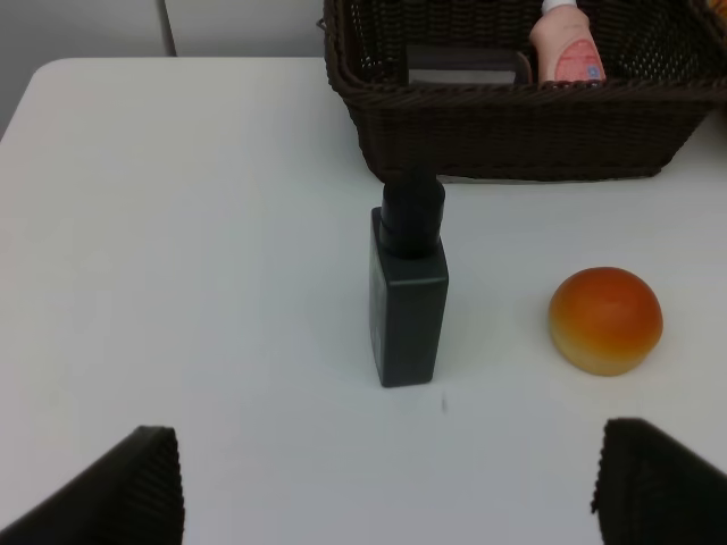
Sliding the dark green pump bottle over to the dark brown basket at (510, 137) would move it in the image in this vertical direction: up.
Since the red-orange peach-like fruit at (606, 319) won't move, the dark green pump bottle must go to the right in the image to meet it.
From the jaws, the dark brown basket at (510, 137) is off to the right as seen in the photo.
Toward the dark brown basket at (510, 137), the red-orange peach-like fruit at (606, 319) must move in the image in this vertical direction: up.
